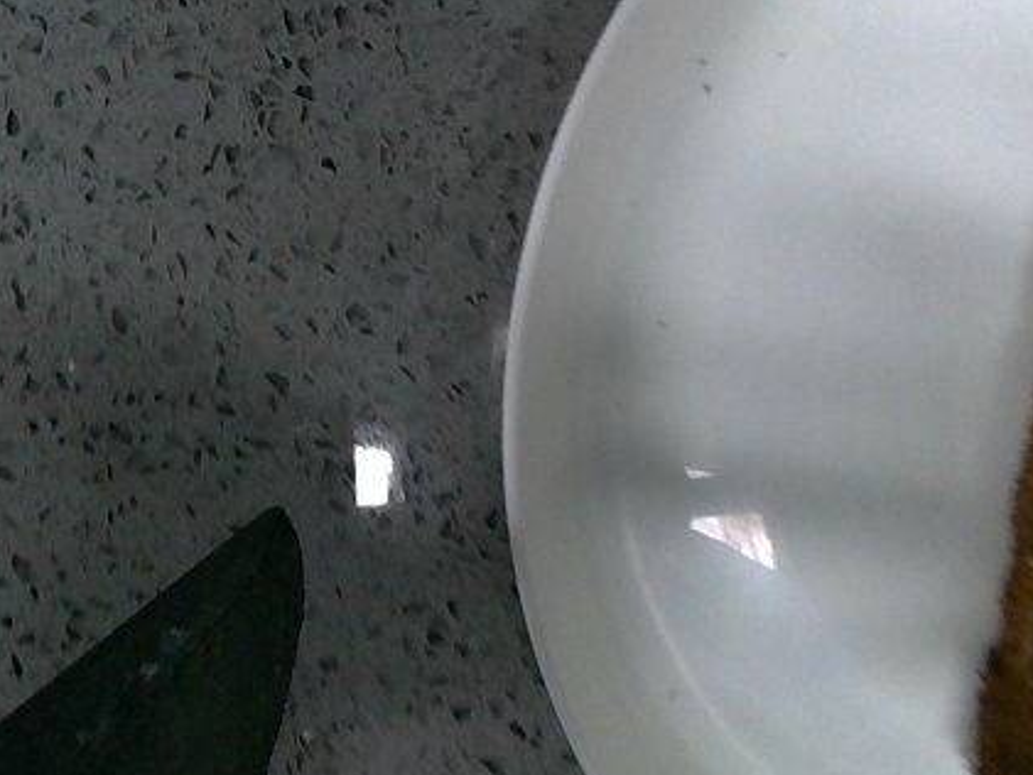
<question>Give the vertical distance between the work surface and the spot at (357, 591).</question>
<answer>approx. 0.0 cm</answer>
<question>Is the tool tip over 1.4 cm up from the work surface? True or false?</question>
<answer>true</answer>
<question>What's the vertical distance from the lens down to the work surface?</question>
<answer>approx. 12.6 cm</answer>
